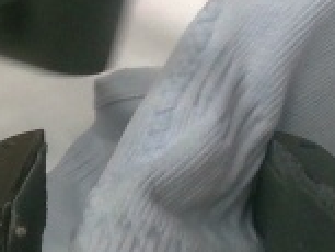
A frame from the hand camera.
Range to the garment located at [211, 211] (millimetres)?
97
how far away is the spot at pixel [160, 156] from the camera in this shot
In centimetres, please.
9.2
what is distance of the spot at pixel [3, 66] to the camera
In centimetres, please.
30.0
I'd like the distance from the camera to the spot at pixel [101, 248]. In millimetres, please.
81
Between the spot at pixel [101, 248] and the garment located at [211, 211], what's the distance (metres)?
0.026
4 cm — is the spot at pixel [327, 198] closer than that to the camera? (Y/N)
N.
